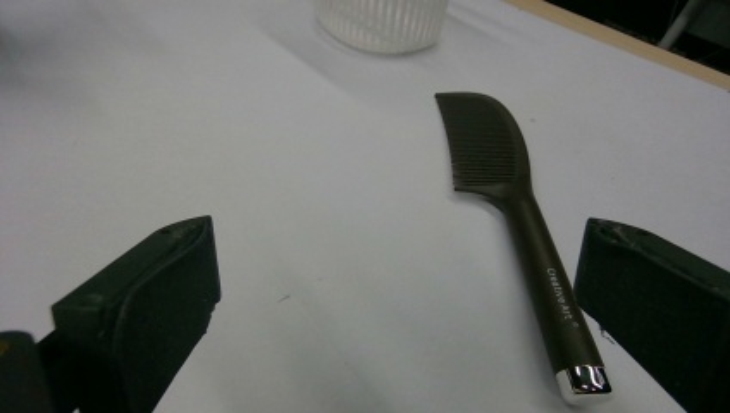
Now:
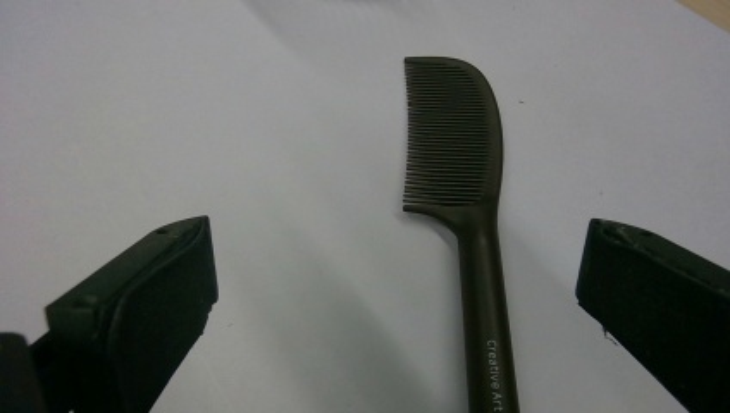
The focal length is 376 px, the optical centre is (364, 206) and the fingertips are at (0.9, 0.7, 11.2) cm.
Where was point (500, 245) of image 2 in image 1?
[540, 209]
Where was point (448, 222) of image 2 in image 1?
[491, 197]
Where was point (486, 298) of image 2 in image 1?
[537, 242]
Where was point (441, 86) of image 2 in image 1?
[467, 109]
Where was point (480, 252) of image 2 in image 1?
[524, 212]
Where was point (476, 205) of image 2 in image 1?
[513, 182]
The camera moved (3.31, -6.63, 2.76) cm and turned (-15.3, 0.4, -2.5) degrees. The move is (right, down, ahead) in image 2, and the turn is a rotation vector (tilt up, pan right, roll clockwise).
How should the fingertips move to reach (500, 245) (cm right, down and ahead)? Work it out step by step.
Same point in image 1: (540, 209)
Lens distortion: small
With the camera's turn undone = (540, 209) rotated by (15.3, -0.4, 2.5) degrees = (544, 115)
Disparity in y = 115 - 245 = -130 px
Pixels from centre = 115 - 206 = -91 px
Depth = (focal length · move down - pixels from centre · move ahead) / disparity = (376 · (-6.63) - (-91) · 2.76) / (-130) = (-2492.88 - (-251.16)) / (-130) = -2241.72 / (-130) = 17.2 cm
Right of the camera = (x - centre x) · depth / focal length = (500 - 364) · 17.2 / 376 = 6.2 cm
Down from the camera = (y - centre y) · depth / focal length = (245 - 206) · 17.2 / 376 = 1.8 cm
Offset = (right, down, depth) - fingertips = (6.2, 1.8, 17.2) - (0.9, 0.7, 11.2) = (5.3, 1.1, 6.0) cm
Is that point where the fingertips would close? no
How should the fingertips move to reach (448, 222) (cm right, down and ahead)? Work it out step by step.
Same point in image 1: (491, 197)
Lens distortion: small
With the camera's turn undone = (491, 197) rotated by (15.3, -0.4, 2.5) degrees = (496, 99)
Disparity in y = 99 - 222 = -123 px
Pixels from centre = 99 - 206 = -107 px
Depth = (focal length · move down - pixels from centre · move ahead) / disparity = (376 · (-6.63) - (-107) · 2.76) / (-123) = (-2492.88 - (-295.32)) / (-123) = -2197.56 / (-123) = 17.9 cm
Right of the camera = (x - centre x) · depth / focal length = (448 - 364) · 17.9 / 376 = 4.0 cm
Down from the camera = (y - centre y) · depth / focal length = (222 - 206) · 17.9 / 376 = 0.8 cm
Offset = (right, down, depth) - fingertips = (4.0, 0.8, 17.9) - (0.9, 0.7, 11.2) = (3.1, 0.1, 6.7) cm
Is that point where the fingertips would close? no
